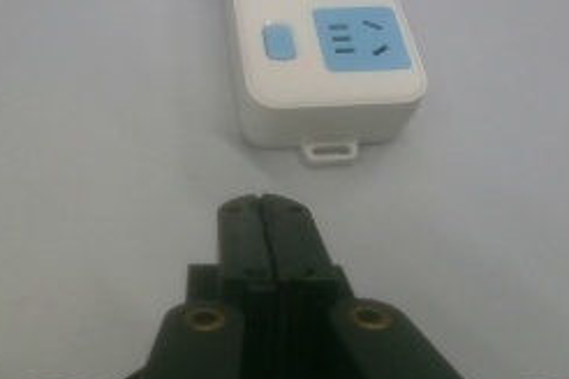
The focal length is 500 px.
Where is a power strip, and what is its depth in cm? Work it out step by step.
Position in the image: (327, 24)
Endpoints: (235, 51), (405, 28)
Apparent span = √((405 − 235)² + (51 − 28)²) = 172 px
Real span ≈ 7.1 cm
Distance from the camera = focal length × real span / apparent span = 500 × 7.1 / 172 = 20.6 cm
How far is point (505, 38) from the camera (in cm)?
24.8
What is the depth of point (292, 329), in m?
0.08
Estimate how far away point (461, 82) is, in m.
0.23
